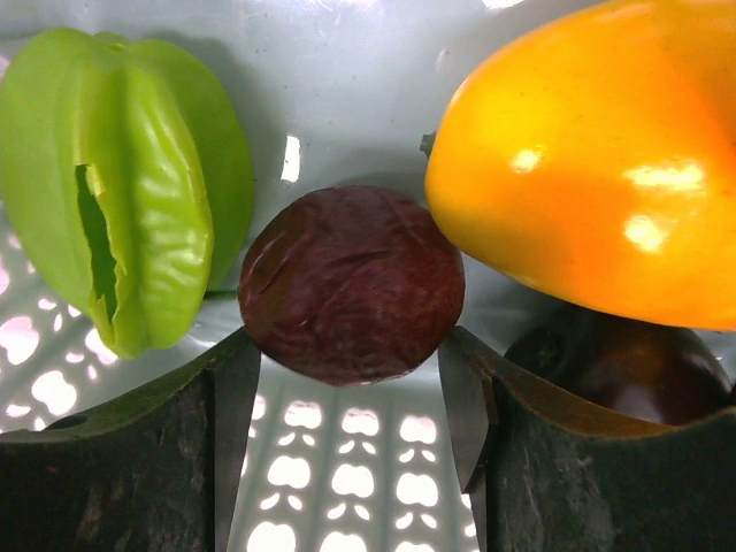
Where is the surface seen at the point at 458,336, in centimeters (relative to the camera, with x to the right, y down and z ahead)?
(2.5, 1.7, 12.9)

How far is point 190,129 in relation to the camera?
0.321ft

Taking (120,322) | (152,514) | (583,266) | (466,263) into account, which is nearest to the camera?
(152,514)

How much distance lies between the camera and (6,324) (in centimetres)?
12.1

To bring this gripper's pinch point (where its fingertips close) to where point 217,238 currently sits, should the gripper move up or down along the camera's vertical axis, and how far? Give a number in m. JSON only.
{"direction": "up", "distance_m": 0.028}

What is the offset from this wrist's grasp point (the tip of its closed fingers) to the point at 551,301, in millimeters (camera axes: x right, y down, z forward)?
(69, -10, 5)

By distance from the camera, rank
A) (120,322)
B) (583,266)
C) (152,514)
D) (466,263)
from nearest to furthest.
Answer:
1. (152,514)
2. (583,266)
3. (120,322)
4. (466,263)

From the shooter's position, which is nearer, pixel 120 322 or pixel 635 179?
pixel 635 179

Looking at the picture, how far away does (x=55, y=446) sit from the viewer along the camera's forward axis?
0.165 feet

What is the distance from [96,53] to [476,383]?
0.108 m

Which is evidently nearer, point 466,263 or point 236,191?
point 236,191

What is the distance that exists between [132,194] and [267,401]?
9.3cm

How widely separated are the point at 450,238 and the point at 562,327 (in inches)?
2.14

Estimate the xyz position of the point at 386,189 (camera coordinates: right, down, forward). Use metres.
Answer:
(0.005, -0.025, 0.127)

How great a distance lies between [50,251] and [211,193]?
46mm

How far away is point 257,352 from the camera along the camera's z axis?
0.471 ft

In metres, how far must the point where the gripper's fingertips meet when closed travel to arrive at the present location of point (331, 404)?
0.037

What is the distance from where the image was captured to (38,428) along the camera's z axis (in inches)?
5.00

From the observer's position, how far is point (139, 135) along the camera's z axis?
9.4 cm

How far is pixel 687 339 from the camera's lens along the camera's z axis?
11.9cm

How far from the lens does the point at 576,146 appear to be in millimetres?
82

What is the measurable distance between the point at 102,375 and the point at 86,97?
95mm

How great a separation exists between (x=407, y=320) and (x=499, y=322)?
0.059 meters

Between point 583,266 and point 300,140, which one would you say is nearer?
point 583,266

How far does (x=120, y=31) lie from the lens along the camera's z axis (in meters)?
0.120

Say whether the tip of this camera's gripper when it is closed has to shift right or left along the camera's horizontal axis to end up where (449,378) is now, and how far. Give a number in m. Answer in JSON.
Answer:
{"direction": "right", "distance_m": 0.030}

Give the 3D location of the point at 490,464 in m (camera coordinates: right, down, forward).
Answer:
(0.025, 0.039, 0.094)
